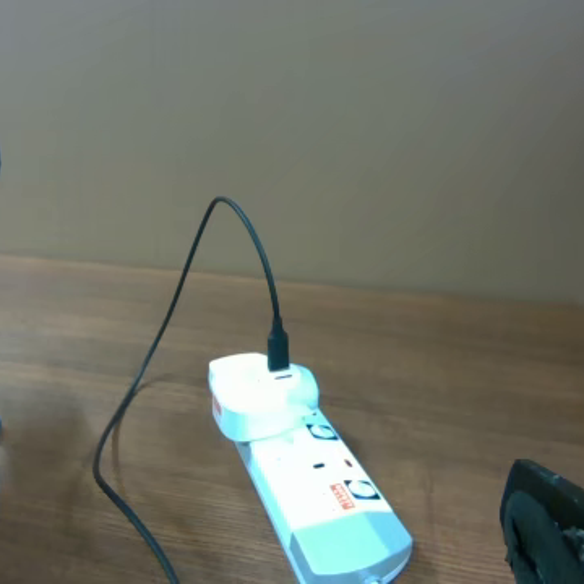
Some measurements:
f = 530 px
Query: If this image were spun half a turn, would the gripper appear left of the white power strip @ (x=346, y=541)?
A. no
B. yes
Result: A
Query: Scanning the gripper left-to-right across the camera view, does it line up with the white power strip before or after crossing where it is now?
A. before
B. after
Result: B
